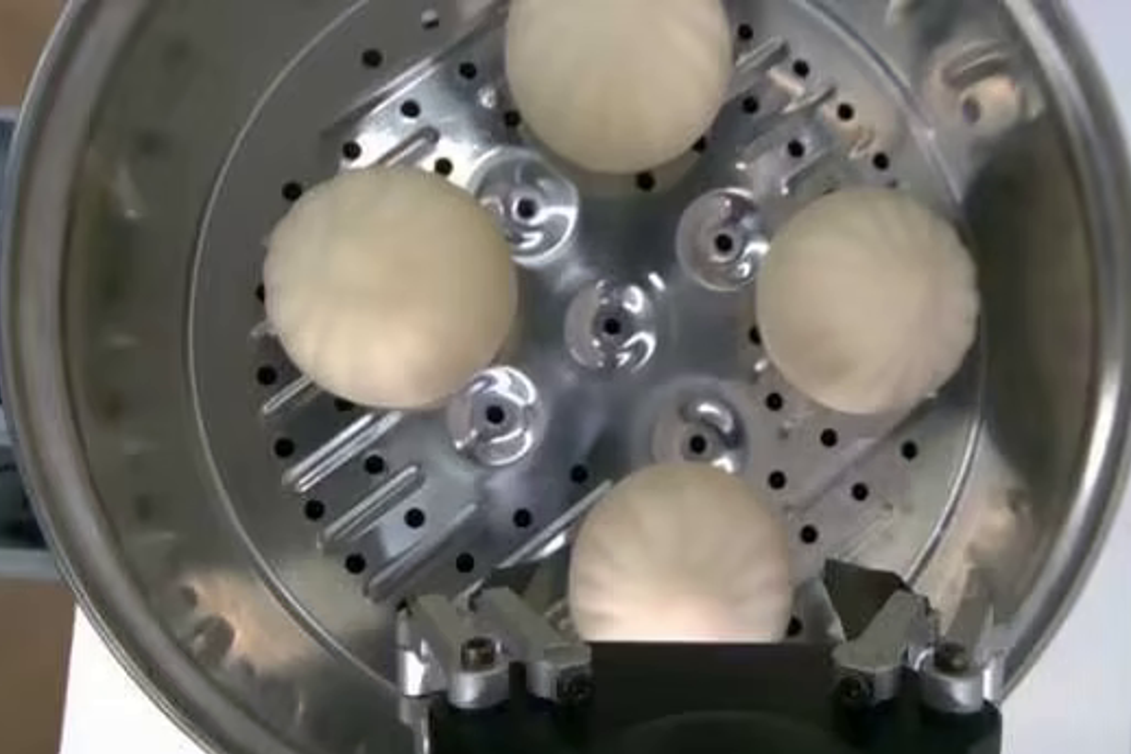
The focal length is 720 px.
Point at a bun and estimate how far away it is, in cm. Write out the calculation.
Location: (682, 554)
Endpoints: (573, 552), (787, 552)
Size in the image = 787 - 573 = 214 px
Actual size ~ 6.7 cm
Depth = focal length * actual size / size in the image = 720 * 6.7 / 214 = 22.5 cm
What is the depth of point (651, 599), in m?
0.209
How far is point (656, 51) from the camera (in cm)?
21.6
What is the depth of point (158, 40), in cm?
18.9
